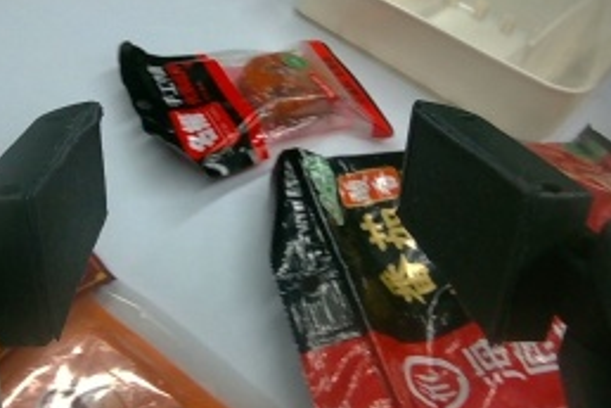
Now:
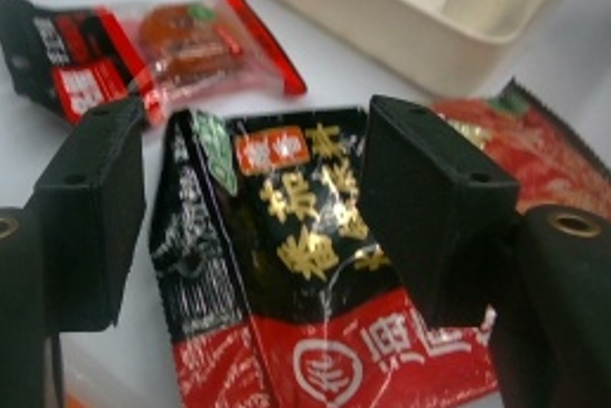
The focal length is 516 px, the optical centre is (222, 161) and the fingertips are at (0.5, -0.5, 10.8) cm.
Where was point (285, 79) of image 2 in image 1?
[373, 122]
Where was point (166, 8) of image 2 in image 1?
[263, 57]
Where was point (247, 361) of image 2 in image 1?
[369, 370]
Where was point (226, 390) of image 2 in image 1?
[352, 394]
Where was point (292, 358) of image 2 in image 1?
[403, 370]
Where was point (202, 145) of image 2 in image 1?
[313, 181]
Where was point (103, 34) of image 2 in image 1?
[209, 80]
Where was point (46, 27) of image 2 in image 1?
[158, 73]
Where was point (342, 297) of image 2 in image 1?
[442, 319]
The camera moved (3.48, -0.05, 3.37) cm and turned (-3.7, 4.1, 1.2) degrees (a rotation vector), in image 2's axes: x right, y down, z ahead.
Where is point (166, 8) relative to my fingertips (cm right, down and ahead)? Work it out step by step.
Match in image 1: (263, 57)
Lens distortion: small
Without the rotation = (263, 57) rotated by (3.7, -4.1, -1.2) degrees = (224, 22)
Shift in x = 224 - 166 = 58 px
Pixels from centre = 224 - 222 = 2 px
Depth = (focal length * move right - pixels from centre * move ahead) / shift = (516 * 3.48 - 2 * 3.37) / 58 = (1795.68 - 6.74) / 58 = 1788.94 / 58 = 30.8 cm
Right of the camera = (x - centre x) * depth / focal length = (166 - 222) * 30.8 / 516 = -3.3 cm
Down from the camera = (y - centre y) * depth / focal length = (8 - 161) * 30.8 / 516 = -9.1 cm
From the fingertips = (right, down, depth) - fingertips = (-3.3, -9.1, 30.8) - (0.5, -0.5, 10.8) = (-3.8, -8.6, 20.0) cm
Would closing now pinch that exact spot? no
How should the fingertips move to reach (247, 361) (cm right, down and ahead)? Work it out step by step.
Match in image 1: (369, 370)
Lens distortion: small
Without the rotation = (369, 370) rotated by (3.7, -4.1, -1.2) degrees = (331, 326)
Shift in x = 331 - 247 = 84 px
Pixels from centre = 331 - 222 = 109 px
Depth = (focal length * move right - pixels from centre * move ahead) / shift = (516 * 3.48 - 109 * 3.37) / 84 = (1795.68 - 367.33) / 84 = 1428.35 / 84 = 17.0 cm
Right of the camera = (x - centre x) * depth / focal length = (247 - 222) * 17.0 / 516 = 0.8 cm
Down from the camera = (y - centre y) * depth / focal length = (361 - 161) * 17.0 / 516 = 6.6 cm
From the fingertips = (right, down, depth) - fingertips = (0.8, 6.6, 17.0) - (0.5, -0.5, 10.8) = (0.3, 7.1, 6.2) cm
Would closing now pinch that exact spot? no
